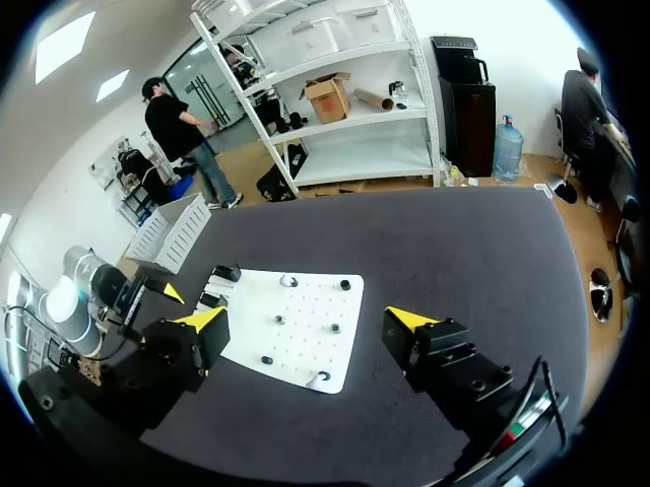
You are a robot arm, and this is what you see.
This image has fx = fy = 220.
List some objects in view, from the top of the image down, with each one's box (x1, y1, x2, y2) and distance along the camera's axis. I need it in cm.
cardboard box: [300, 72, 350, 124]; 103.7 cm
cardboard tube: [353, 88, 394, 111]; 105.9 cm
white metal shelf: [270, 94, 427, 144]; 113.6 cm
white metal shelf: [295, 138, 433, 187]; 156.7 cm
white plastic basket: [125, 195, 211, 274]; 59.0 cm
black plastic part: [211, 264, 241, 282]; 35.1 cm
white pegboard: [205, 270, 364, 394]; 26.4 cm
black plastic part: [199, 292, 228, 308]; 33.2 cm

